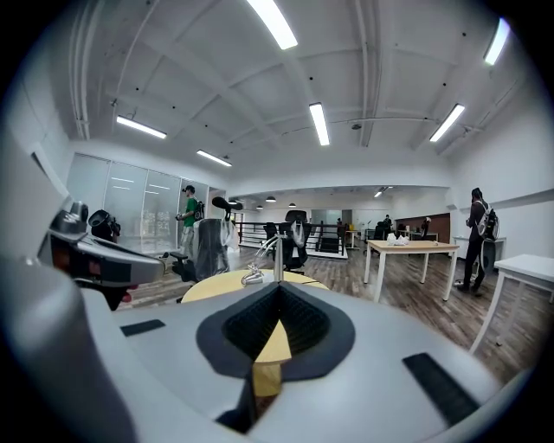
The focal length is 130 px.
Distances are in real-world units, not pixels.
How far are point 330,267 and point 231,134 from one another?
4.788m

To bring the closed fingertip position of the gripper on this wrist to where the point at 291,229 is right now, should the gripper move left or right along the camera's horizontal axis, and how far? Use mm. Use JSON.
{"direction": "right", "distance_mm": 194}

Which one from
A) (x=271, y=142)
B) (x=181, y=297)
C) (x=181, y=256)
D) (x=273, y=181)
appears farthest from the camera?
(x=273, y=181)

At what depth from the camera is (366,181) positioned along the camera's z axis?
3.211m

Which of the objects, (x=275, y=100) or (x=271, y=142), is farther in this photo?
(x=271, y=142)

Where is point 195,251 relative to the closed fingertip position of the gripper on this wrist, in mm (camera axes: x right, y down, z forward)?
(-780, 259, 996)

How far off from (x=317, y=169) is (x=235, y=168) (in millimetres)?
3521

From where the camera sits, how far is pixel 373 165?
3127 mm

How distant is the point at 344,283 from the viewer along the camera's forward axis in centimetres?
198.2

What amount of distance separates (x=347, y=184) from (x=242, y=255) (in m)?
3.721

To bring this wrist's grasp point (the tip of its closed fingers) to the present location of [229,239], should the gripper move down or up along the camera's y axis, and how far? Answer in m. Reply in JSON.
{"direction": "down", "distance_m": 0.153}

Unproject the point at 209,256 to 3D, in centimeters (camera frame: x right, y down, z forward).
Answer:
(-63.4, 35.4, 111.0)

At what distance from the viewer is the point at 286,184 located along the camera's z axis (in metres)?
4.337

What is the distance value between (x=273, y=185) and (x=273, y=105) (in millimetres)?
2534

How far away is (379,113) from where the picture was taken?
6.626 feet

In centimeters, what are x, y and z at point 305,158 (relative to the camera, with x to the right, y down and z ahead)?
(89.6, -198.8, 407.3)

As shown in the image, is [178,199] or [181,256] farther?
[178,199]

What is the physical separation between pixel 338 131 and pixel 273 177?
2.569 metres

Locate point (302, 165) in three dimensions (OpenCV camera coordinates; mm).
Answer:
(805, -1748, 4104)

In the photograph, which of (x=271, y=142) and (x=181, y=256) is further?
(x=271, y=142)

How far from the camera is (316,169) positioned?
3901 mm

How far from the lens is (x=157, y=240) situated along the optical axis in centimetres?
307.7

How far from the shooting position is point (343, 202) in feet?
17.272

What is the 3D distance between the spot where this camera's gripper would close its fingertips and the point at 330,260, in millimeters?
3694

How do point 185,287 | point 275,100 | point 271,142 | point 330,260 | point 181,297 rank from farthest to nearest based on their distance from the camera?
1. point 271,142
2. point 330,260
3. point 275,100
4. point 185,287
5. point 181,297

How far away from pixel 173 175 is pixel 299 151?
4.287 m

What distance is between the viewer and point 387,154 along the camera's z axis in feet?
9.625
